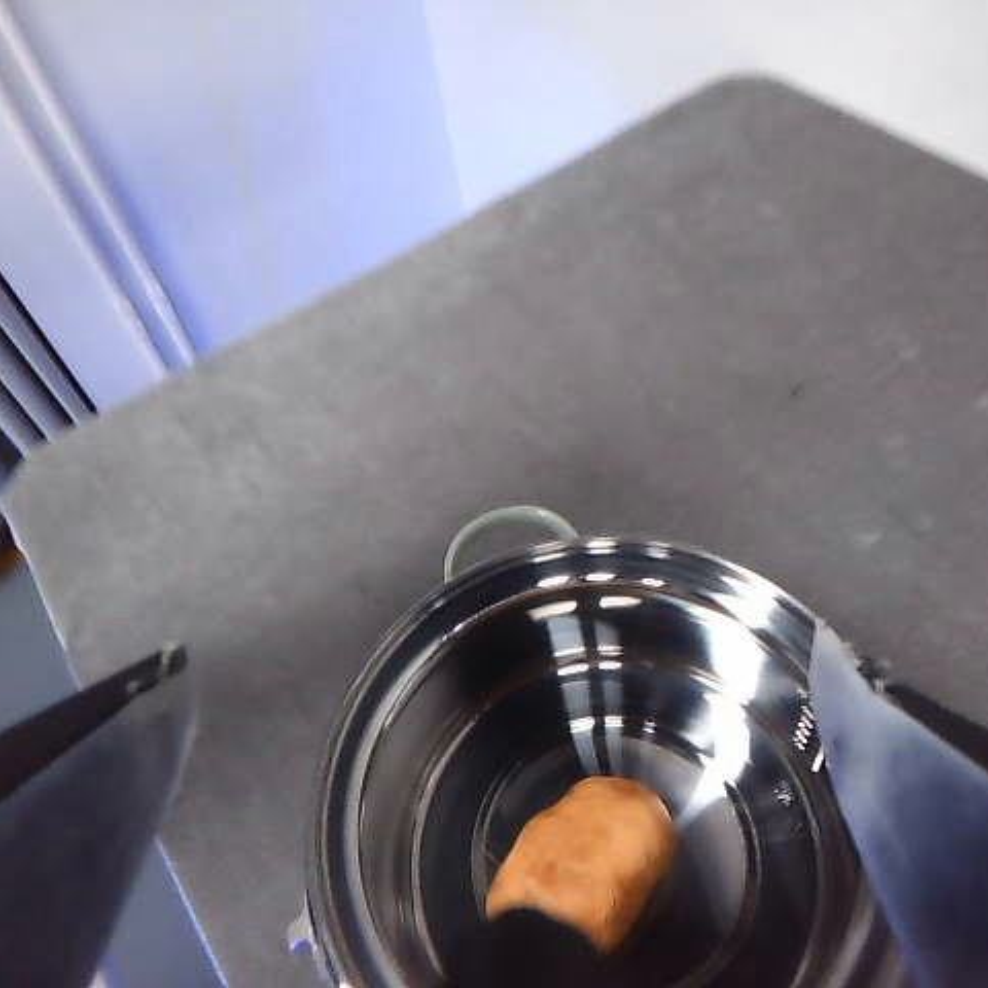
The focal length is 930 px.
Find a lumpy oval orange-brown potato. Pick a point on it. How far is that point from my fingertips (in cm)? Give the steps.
Where the fingertips would meet: pixel (507, 670), depth ≈ 13.4 cm
Lumpy oval orange-brown potato: pixel (585, 863), depth ≈ 37.9 cm
Ahead = object depth - fingertip depth = 37.9 - 13.4 = 24.5 cm
Right of the fingertips ≈ 3.1 cm
Down from the fingertips ≈ 12.6 cm
Distance = √(ahead² + right² + down²) = √(24.5² + 3.1² + 12.6²) = 27.7 cm
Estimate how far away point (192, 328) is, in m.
1.51
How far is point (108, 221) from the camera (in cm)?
131.0
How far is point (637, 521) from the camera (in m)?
0.60
